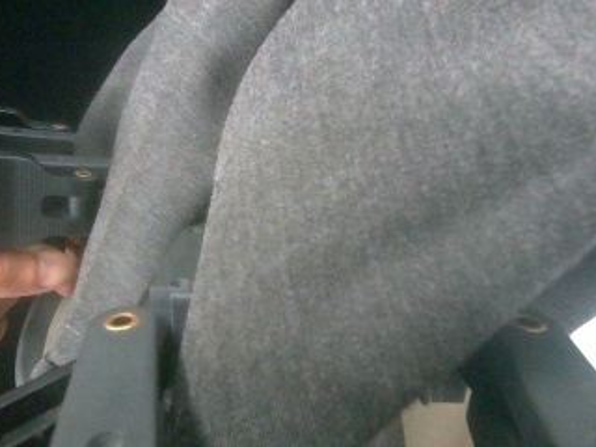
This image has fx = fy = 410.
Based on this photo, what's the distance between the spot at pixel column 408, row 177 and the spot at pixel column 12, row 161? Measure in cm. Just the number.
10.6
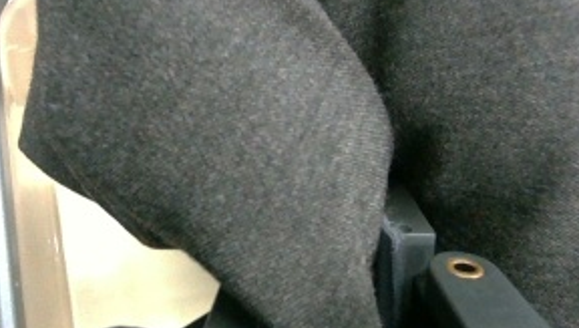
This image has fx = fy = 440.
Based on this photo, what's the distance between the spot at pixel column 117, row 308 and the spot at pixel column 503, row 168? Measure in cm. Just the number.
20.2
